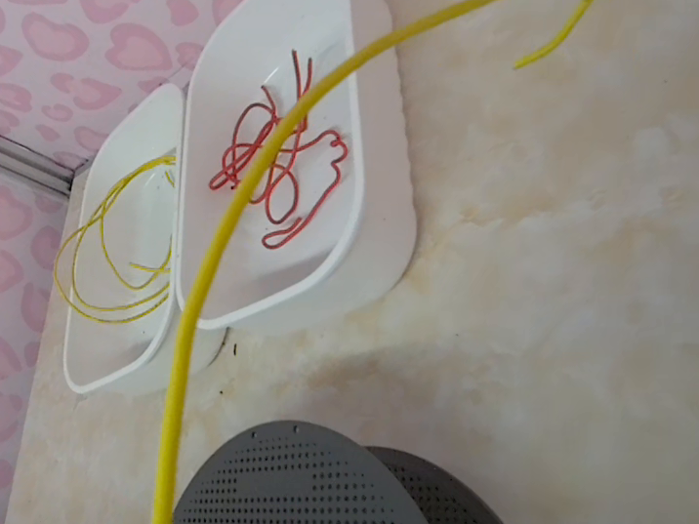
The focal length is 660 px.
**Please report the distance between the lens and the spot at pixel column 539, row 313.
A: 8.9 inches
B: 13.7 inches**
B: 13.7 inches

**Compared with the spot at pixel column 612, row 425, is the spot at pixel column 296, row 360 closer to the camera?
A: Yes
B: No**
B: No

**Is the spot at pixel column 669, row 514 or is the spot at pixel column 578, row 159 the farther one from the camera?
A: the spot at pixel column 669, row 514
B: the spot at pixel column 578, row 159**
B: the spot at pixel column 578, row 159

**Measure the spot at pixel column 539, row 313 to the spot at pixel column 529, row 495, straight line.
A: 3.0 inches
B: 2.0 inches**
A: 3.0 inches

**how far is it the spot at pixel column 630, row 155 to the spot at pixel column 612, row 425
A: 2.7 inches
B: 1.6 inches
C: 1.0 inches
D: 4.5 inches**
D: 4.5 inches

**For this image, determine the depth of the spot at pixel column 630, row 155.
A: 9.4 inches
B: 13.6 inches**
B: 13.6 inches

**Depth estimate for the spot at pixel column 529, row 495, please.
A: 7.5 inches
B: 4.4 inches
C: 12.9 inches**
C: 12.9 inches

